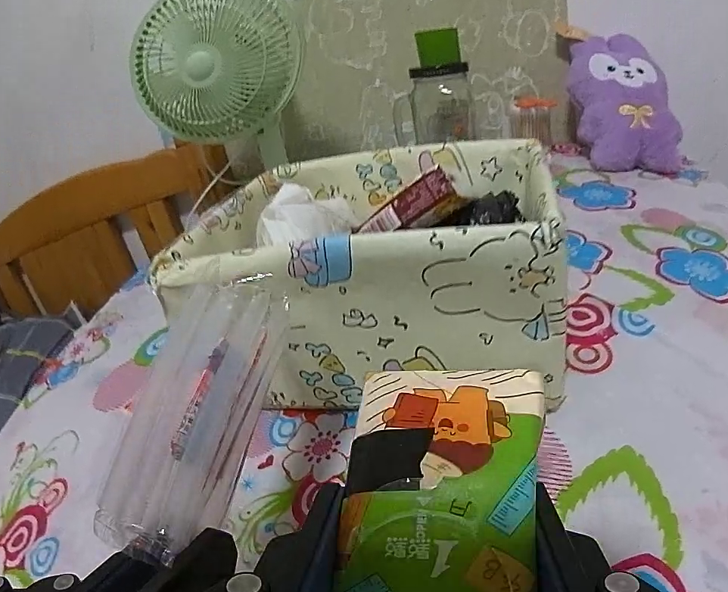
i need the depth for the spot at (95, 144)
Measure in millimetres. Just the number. 781
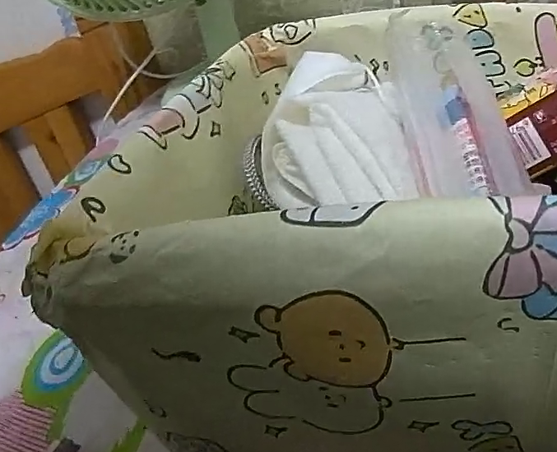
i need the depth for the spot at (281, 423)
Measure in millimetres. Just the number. 100
